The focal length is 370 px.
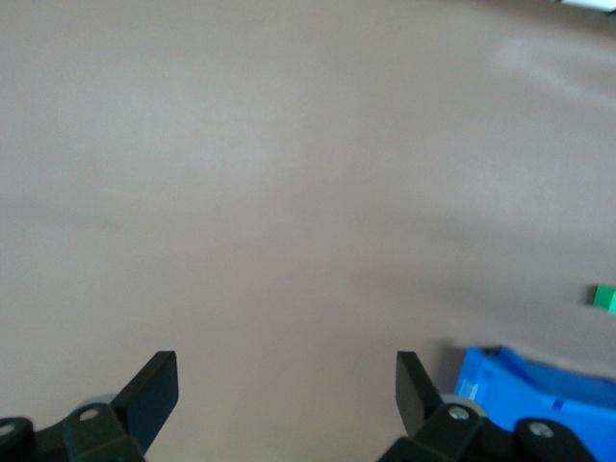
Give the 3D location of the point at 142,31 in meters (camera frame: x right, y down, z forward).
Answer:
(-0.257, -0.312, 0.565)

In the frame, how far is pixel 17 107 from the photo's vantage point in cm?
59.4

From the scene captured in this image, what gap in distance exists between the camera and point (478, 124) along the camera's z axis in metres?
0.57

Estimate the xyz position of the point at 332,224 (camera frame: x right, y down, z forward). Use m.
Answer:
(0.034, -0.017, 0.600)

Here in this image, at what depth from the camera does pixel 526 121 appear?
569 mm

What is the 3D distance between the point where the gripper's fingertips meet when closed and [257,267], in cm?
45.4

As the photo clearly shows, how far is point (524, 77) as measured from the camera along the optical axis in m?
0.56

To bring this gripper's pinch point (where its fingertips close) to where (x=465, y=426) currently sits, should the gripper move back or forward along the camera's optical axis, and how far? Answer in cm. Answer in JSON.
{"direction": "back", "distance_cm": 6.5}

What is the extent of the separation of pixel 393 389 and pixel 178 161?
0.52 m

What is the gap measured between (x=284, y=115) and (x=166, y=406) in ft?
1.65

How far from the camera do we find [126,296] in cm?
62.7

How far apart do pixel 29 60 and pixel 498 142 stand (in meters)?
0.74

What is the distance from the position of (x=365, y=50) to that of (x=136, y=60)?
0.35 meters

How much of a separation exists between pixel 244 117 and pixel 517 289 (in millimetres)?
517

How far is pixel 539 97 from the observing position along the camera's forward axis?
56.3 centimetres

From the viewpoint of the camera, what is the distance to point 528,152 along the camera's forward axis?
57.7cm

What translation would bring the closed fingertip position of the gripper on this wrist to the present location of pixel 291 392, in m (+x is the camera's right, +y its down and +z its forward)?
(-0.024, 0.207, 0.472)

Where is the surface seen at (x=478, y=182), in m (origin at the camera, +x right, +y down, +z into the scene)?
(0.264, -0.083, 0.585)

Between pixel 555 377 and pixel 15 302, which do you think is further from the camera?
pixel 15 302

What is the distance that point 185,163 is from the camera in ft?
1.95

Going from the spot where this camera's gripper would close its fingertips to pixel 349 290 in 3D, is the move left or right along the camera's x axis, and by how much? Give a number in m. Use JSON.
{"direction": "right", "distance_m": 0.074}

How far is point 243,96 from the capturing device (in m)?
0.57

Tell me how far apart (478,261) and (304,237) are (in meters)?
0.28
